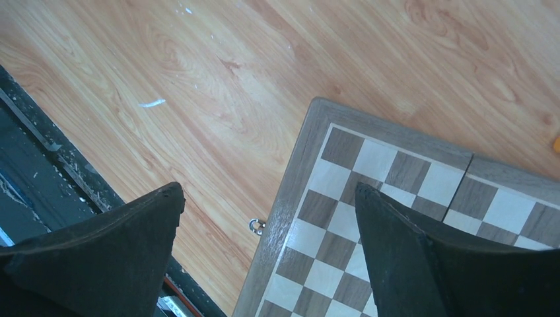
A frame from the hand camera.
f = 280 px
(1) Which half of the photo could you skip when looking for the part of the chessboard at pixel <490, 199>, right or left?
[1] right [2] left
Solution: 2
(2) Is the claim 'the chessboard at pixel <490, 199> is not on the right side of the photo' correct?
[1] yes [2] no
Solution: 2
